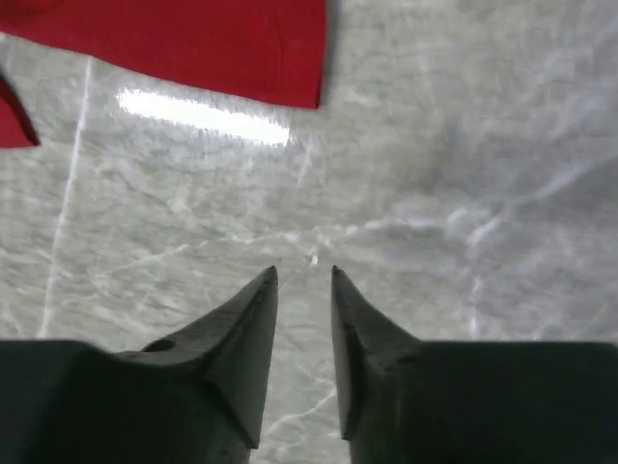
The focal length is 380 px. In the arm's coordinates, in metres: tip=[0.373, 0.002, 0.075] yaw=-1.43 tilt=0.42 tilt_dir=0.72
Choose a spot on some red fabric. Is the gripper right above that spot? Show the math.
Red fabric: at (252, 48)
Going straight down, the gripper lands at: (336, 206)
Offset right in the picture ~ -0.039 m
Offset up in the picture ~ 0.076 m
Picture right, in the arm's axes = (cos(yaw), sin(yaw)) = (cos(-1.43), sin(-1.43)) = (0.140, -0.990)
Picture up, in the arm's axes = (-sin(yaw), cos(yaw)) = (0.990, 0.140)
Move = offset right * picture right + offset up * picture up = -0.039 * (0.140, -0.990) + 0.076 * (0.990, 0.140) = (0.070, 0.049) m
New position = tip + move = (0.373, 0.002) + (0.070, 0.049) = (0.443, 0.051) m
Length of the move = sqrt(0.070**2 + 0.049**2) = 0.085 m
Lined up (within 0.02 m)? 0.085 >= 0.02, so no
